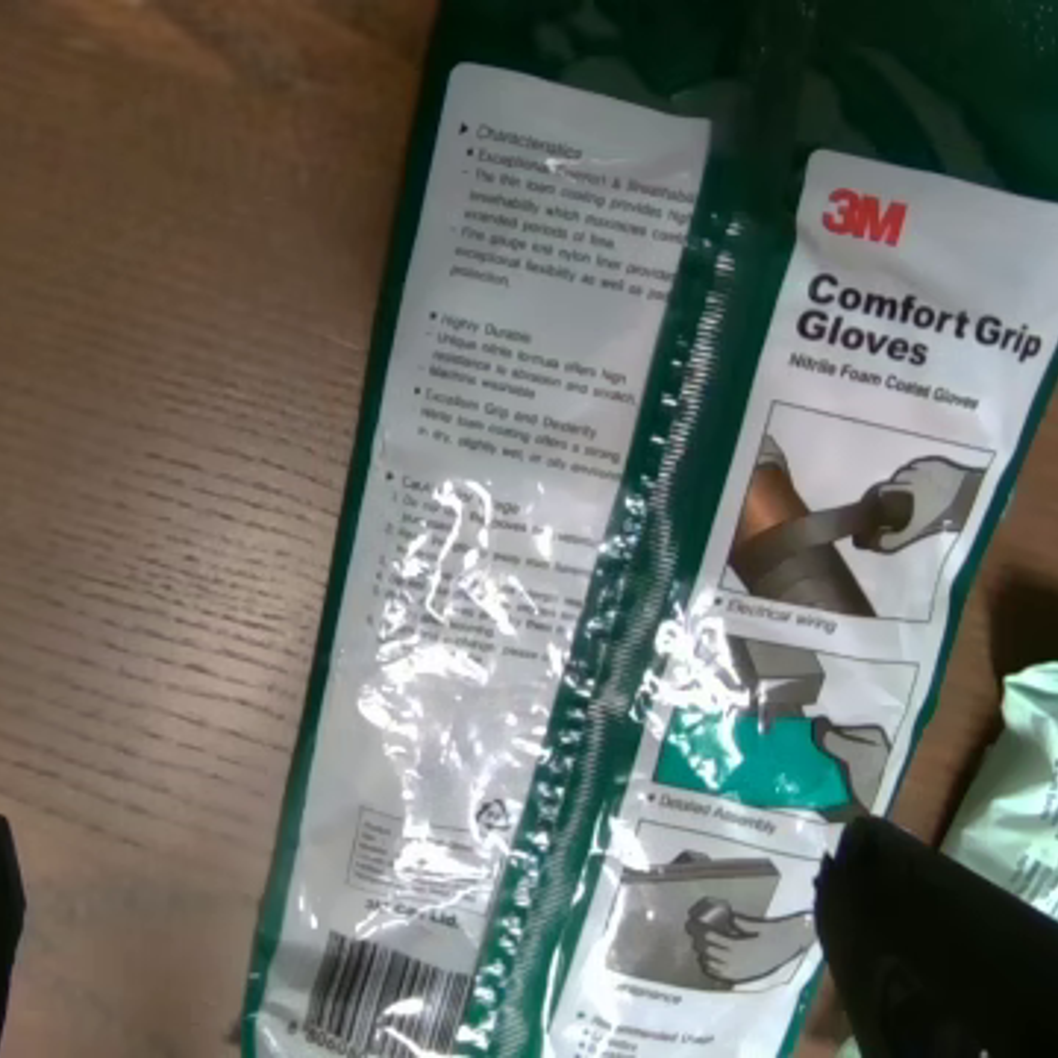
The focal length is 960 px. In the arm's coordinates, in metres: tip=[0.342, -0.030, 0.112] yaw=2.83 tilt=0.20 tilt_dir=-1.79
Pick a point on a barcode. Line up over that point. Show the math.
Barcode: pixel (383, 1000)
Going straight down, the gripper lands at: (419, 560)
Offset right in the picture ≈ -0.008 m
Offset up in the picture ≈ -0.110 m
Picture right, in the arm's axes = (cos(yaw), sin(yaw)) = (cos(2.83), sin(2.83)) = (-0.952, 0.307)
Picture up, in the arm's axes = (-sin(yaw), cos(yaw)) = (-0.307, -0.952)
Move = offset right × picture right + offset up × picture up = -0.008 × (-0.952, 0.307) + (-0.110) × (-0.307, -0.952) = (0.041, 0.102) m
New position = tip + move = (0.342, -0.030) + (0.041, 0.102) = (0.383, 0.072) m
Distance to move = √(0.041² + 0.102²) = 0.110 m
Lined up to begin with (within 0.02 m)? 0.110 ≥ 0.02, so no
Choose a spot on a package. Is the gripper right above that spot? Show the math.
Package: pixel (768, 207)
Going straight down, the gripper lands at: (419, 560)
Offset right in the picture ≈ 0.064 m
Offset up in the picture ≈ 0.071 m
Picture right, in the arm's axes = (cos(yaw), sin(yaw)) = (cos(2.83), sin(2.83)) = (-0.952, 0.307)
Picture up, in the arm's axes = (-sin(yaw), cos(yaw)) = (-0.307, -0.952)
Move = offset right × picture right + offset up × picture up = 0.064 × (-0.952, 0.307) + 0.071 × (-0.307, -0.952) = (-0.083, -0.048) m
New position = tip + move = (0.342, -0.030) + (-0.083, -0.048) = (0.259, -0.078) m
Distance to move = √((-0.083)² + (-0.048)²) = 0.096 m
Lined up (within 0.02 m)? 0.096 ≥ 0.02, so no
